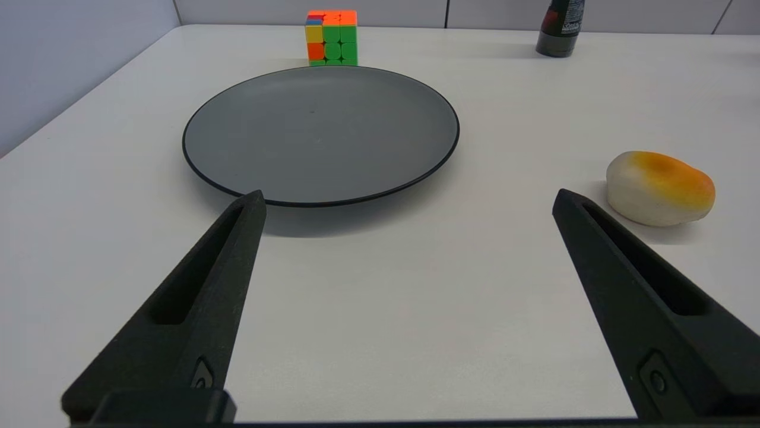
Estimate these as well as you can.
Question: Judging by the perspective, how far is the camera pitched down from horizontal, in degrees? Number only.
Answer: 42

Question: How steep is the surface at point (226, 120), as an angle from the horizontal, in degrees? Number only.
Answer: 22

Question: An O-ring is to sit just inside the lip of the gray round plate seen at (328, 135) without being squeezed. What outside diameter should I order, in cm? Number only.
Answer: 20.7

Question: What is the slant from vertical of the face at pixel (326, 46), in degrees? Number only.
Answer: 0

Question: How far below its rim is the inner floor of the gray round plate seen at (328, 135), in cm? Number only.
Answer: 1.6

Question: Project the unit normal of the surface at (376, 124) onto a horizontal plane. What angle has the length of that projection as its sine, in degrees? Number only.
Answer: 3

